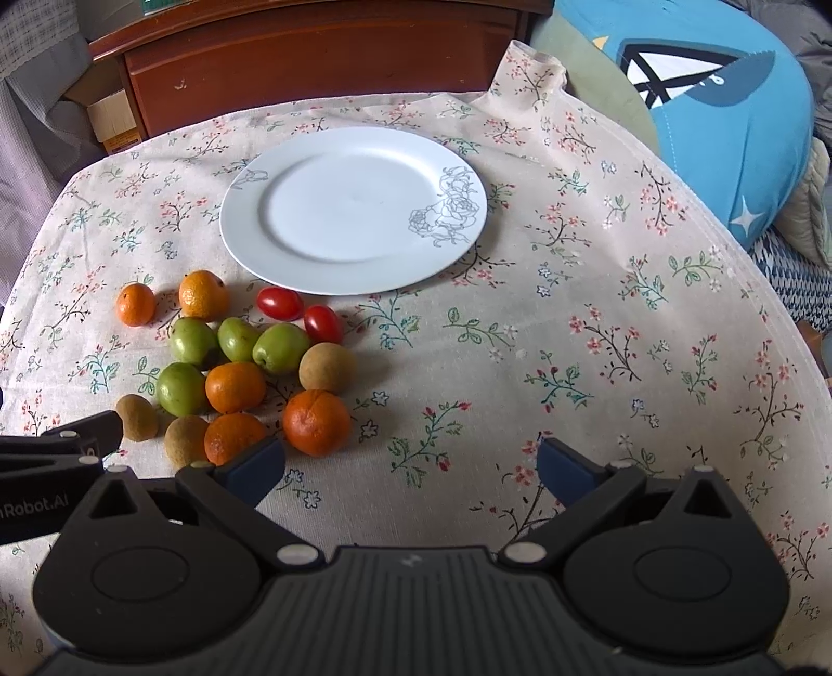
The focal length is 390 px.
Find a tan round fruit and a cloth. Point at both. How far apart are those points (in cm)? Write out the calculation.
Tan round fruit: pixel (327, 364), depth ≈ 19.0 cm
Cloth: pixel (582, 325), depth ≈ 23.5 cm
Gap in the image plane ≈ 15.5 cm
Depth gap = 23.5 − 19.0 = 4.5 cm
Total distance = √(gap in the image plane² + depth gap²) = √(15.5² + 4.5²) = 16.1 cm
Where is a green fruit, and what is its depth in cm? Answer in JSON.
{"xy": [281, 346], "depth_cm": 19.3}
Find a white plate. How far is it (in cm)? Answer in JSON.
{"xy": [351, 209], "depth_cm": 27.7}
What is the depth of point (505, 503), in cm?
17.7
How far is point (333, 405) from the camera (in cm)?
17.6
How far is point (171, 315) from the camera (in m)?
0.23
